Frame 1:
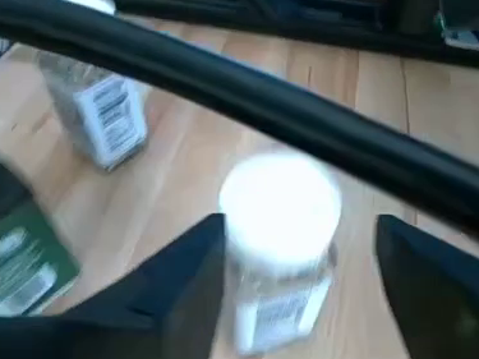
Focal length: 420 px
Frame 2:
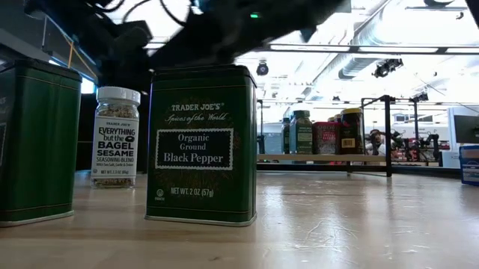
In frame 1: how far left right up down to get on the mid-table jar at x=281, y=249 Translate 0.2 inches to the left and 0.8 inches down.
